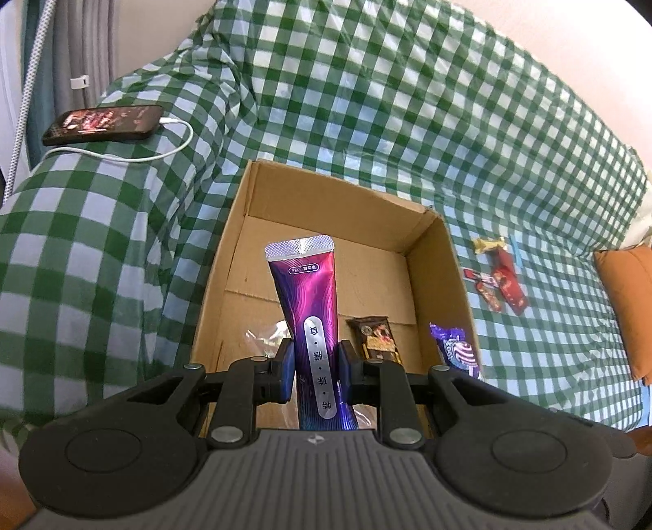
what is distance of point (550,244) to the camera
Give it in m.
0.726 m.
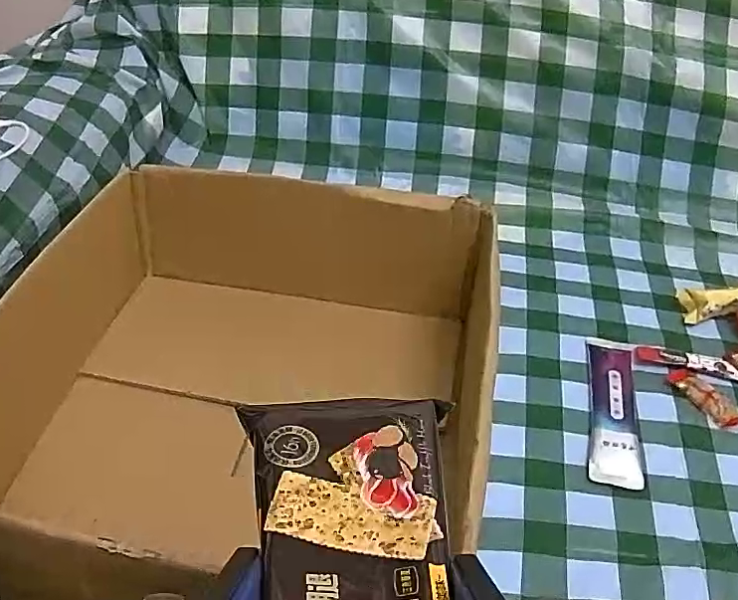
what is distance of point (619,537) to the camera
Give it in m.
0.441 m.
